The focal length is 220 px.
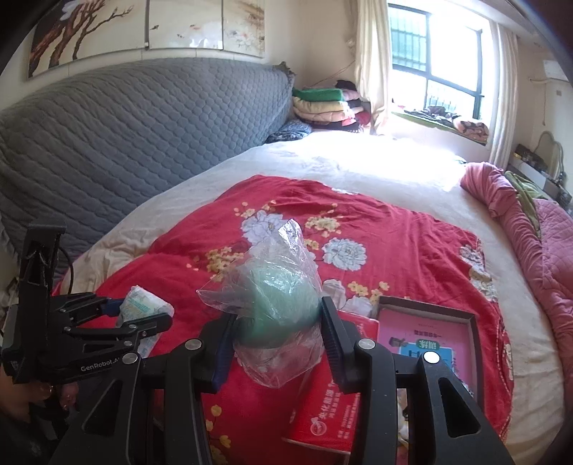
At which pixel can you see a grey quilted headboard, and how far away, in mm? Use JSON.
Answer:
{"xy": [125, 143], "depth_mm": 567}

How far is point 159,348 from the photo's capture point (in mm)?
304

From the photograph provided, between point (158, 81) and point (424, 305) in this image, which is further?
point (158, 81)

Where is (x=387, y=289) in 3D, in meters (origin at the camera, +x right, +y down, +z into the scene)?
(0.212, 0.091, 0.406)

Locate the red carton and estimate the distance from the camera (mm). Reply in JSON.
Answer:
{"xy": [322, 411], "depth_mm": 176}

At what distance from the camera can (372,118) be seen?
6.829 ft

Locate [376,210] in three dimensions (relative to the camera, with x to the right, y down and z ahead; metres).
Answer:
(0.289, -0.106, 0.629)

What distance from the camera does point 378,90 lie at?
1883 millimetres

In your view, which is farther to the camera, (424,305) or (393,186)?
(393,186)

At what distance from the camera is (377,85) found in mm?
1850

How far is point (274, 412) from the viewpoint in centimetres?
24.0

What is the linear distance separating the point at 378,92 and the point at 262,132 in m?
1.681

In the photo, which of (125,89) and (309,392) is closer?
(309,392)

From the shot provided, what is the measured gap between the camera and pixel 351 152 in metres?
1.133

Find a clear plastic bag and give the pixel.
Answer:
(275, 300)

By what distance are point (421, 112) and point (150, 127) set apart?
3195 mm

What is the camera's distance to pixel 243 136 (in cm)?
115.8

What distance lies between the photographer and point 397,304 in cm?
35.2

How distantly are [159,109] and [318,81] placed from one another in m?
2.287

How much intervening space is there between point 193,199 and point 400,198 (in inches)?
28.94
